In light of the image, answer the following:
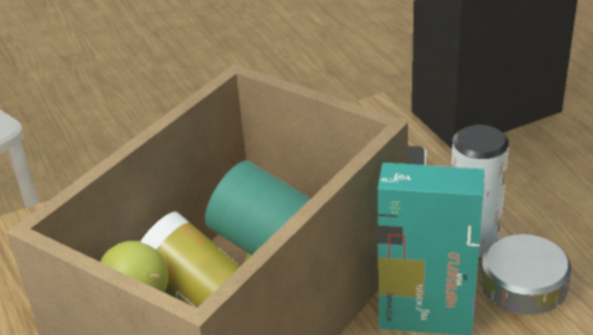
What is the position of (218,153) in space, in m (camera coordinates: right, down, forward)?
(-0.078, -0.014, 0.999)

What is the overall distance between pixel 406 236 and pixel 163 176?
241 mm

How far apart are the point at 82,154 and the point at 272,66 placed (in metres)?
0.632

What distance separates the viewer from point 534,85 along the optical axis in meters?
2.546

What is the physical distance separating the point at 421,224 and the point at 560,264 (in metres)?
0.178

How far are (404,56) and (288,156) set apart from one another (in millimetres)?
1979

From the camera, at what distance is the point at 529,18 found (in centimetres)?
240.9

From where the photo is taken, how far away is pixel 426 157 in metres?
1.138

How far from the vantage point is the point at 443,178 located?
82.8 centimetres

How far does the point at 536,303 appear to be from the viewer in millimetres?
914

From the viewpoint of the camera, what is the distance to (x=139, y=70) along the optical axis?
115.80 inches

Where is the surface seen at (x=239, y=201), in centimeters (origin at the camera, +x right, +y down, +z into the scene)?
(-5.0, 3.0, 86.6)

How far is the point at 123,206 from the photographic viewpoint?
35.36 inches

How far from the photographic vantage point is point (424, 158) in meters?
1.122

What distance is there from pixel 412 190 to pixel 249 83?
237 mm

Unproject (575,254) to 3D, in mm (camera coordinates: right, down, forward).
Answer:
(632, 196, 2205)

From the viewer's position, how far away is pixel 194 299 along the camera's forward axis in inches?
33.75
